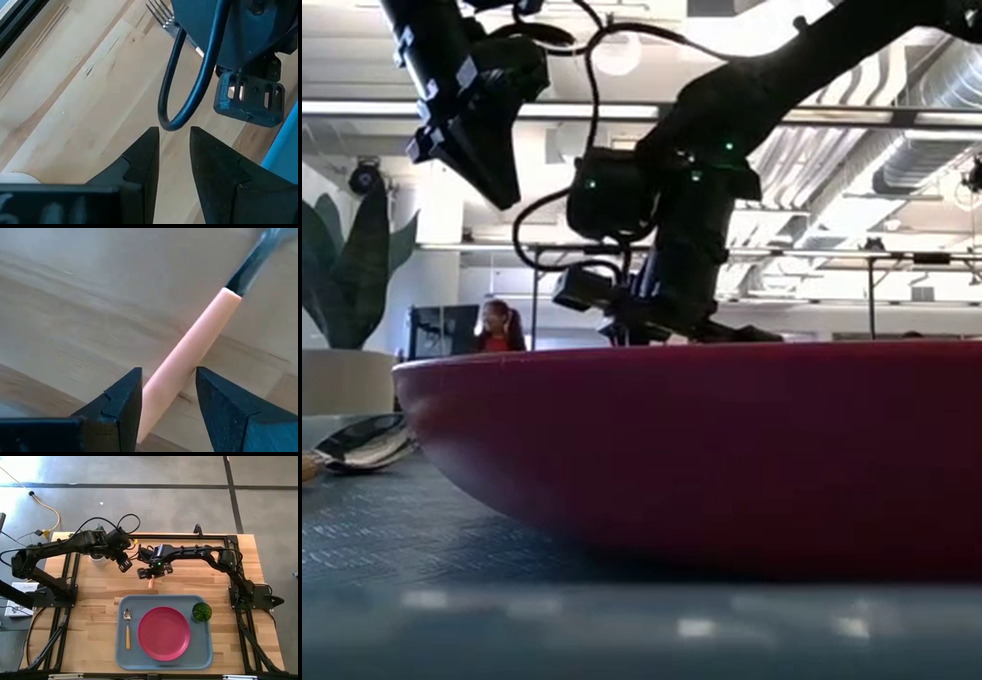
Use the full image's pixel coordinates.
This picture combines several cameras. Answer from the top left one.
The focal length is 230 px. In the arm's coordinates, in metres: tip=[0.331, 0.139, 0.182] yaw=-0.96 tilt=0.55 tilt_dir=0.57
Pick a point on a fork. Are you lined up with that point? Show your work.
Fork: pixel (159, 9)
Going straight down, the gripper lands at: (160, 142)
Gap right in the image ≈ 0.000 m
Gap up in the image ≈ 0.184 m
Image right, in the arm's axes = (cos(yaw), sin(yaw)) = (cos(-0.96), sin(-0.96)) = (0.574, -0.819)
Image up, in the arm's axes = (-sin(yaw), cos(yaw)) = (0.819, 0.574)
Move = gap right × image right + gap up × image up = 0.000 × (0.574, -0.819) + 0.184 × (0.819, 0.574) = (0.151, 0.106) m
Goal = tip + move = (0.331, 0.139) + (0.151, 0.106) = (0.482, 0.245) m
Distance to move = √(0.151² + 0.106²) = 0.184 m
Lined up (within 0.02 m)? 0.184 ≥ 0.02, so no
